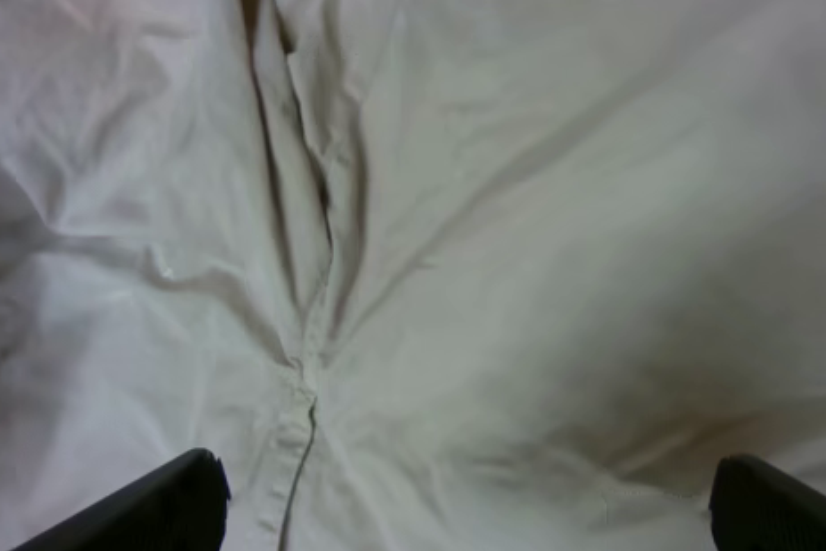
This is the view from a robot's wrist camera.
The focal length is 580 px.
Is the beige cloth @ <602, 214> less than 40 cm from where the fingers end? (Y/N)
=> Y
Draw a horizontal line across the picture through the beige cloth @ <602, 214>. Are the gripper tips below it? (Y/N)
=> Y
